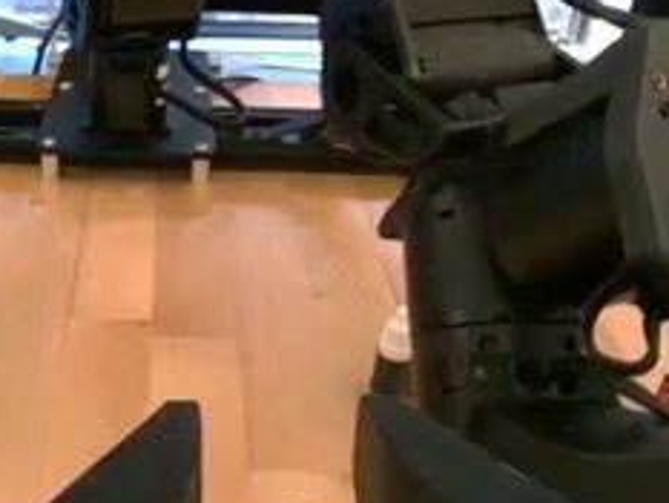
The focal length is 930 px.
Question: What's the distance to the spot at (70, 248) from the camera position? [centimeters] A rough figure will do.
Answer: That's 57 cm.

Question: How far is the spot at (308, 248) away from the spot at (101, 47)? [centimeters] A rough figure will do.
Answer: It's about 20 cm.

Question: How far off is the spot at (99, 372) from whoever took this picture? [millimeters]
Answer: Close to 473 mm.

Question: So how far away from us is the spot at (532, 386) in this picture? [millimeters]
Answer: I'd say 281 mm.

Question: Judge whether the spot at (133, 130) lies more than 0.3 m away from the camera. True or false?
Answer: True.

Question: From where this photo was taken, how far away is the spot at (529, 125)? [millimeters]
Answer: Approximately 285 mm.

